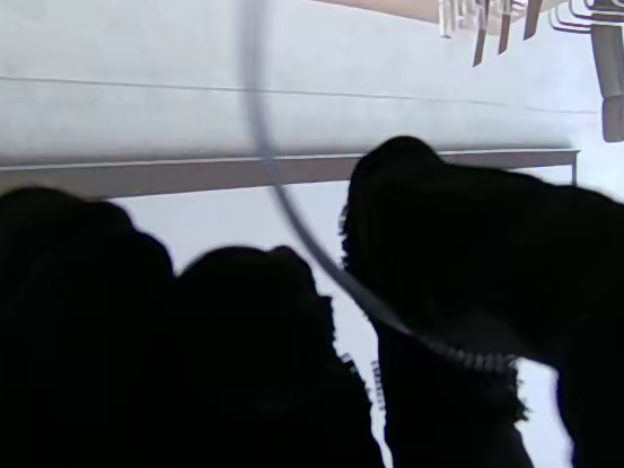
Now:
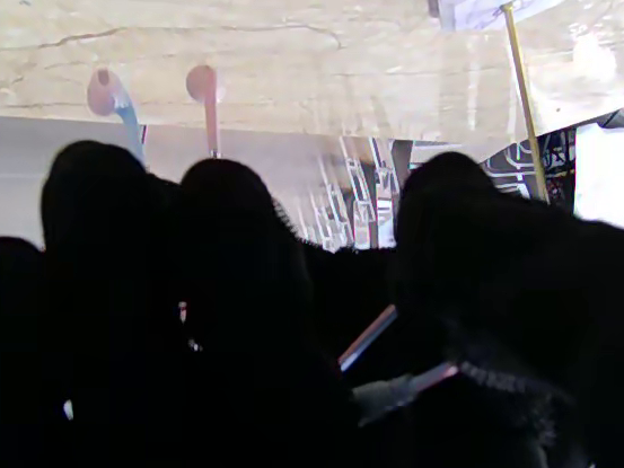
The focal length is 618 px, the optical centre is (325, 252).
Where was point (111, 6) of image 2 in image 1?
out of view
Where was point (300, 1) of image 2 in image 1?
out of view
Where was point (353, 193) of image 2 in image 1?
out of view
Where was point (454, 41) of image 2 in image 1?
out of view
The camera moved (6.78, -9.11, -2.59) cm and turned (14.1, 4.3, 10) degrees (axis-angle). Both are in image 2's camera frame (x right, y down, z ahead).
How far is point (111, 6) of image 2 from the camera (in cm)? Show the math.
In image 1: out of view, so can't triangulate
Estimated depth ≈ 34.6 cm
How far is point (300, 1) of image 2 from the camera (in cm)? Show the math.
In image 1: out of view, so can't triangulate
Estimated depth ≈ 38.1 cm
